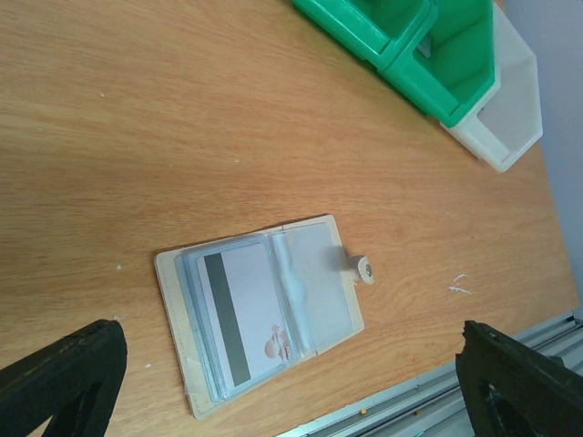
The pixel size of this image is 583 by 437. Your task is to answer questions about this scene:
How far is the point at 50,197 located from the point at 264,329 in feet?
0.508

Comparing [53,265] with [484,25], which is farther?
[484,25]

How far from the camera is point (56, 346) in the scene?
7.6 centimetres

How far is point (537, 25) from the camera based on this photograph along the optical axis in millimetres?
707

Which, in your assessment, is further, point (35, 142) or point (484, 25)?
point (484, 25)

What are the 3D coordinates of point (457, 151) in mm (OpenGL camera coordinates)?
(226, 86, -474)

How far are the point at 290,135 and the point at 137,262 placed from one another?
0.542ft

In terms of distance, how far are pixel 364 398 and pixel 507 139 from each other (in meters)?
0.385

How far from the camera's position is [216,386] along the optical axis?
0.726 ft

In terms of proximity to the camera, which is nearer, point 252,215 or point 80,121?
point 80,121

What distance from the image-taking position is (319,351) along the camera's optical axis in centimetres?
27.3

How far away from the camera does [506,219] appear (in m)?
0.514

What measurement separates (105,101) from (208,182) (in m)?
0.083

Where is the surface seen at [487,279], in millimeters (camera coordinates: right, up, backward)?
(254, -81, -451)

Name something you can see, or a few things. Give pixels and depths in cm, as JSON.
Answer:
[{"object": "card holder", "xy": [301, 273], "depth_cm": 27.9}]

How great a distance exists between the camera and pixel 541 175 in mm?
632

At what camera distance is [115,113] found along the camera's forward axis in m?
0.229

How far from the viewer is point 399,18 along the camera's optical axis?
0.361m
